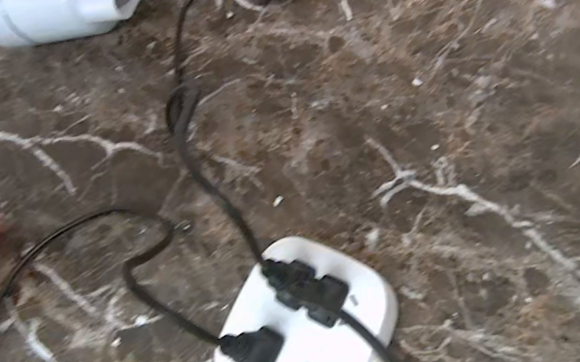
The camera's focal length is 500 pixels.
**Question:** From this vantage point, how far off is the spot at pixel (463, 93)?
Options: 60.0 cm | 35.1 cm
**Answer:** 35.1 cm

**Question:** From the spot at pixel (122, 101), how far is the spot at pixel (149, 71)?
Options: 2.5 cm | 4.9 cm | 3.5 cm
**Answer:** 3.5 cm

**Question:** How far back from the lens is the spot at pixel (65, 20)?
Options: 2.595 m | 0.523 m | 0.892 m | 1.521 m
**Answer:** 0.523 m

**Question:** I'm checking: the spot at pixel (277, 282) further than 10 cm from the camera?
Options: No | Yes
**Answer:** Yes

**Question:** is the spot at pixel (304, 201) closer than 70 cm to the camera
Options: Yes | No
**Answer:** Yes

